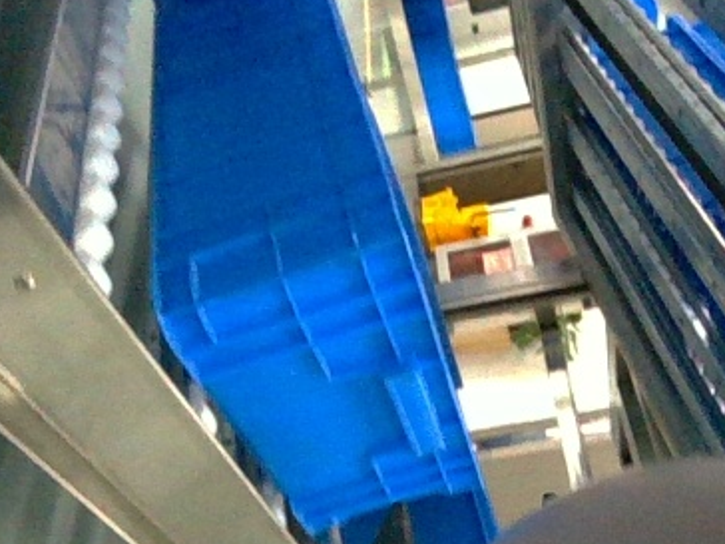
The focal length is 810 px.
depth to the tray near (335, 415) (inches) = 23
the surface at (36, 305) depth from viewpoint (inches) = 15
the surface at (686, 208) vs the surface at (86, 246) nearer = surface at (86, 246)
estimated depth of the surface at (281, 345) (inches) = 20
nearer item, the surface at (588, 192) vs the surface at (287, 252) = surface at (287, 252)
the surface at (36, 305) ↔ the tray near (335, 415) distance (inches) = 10
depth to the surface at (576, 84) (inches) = 49
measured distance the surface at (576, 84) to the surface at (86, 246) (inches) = 39
